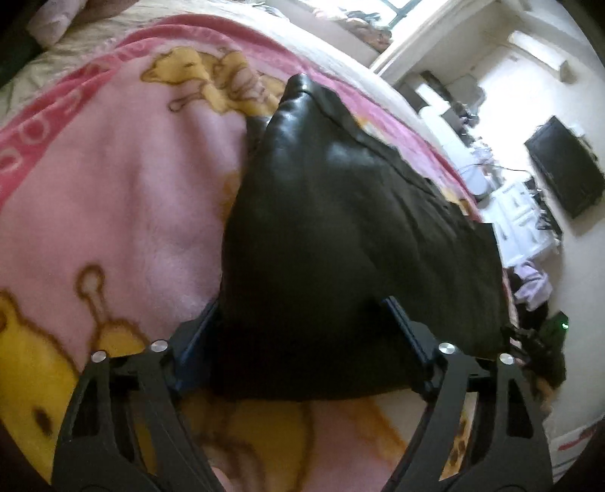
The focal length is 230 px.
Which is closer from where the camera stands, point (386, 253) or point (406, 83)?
point (386, 253)

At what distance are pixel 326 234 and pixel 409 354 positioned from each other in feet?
0.228

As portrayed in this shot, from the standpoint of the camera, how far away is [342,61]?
80.8cm

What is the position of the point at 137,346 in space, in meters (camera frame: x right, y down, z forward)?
(-0.074, 0.047, 0.077)

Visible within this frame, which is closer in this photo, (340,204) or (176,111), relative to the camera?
(340,204)

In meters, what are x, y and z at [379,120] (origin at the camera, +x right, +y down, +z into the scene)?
(0.178, -0.278, 0.464)

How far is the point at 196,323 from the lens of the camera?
82 mm

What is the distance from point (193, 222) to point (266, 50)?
1.438 ft

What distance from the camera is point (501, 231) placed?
1.109 metres

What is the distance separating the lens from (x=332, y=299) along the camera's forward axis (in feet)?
0.343

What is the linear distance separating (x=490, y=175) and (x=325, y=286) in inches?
75.46

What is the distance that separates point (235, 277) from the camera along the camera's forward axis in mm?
94

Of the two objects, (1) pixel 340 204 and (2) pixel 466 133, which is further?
(2) pixel 466 133

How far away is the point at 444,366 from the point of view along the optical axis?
61 mm

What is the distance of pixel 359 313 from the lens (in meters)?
0.110

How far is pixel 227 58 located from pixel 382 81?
129.9 cm

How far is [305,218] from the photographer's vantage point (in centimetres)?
11.4
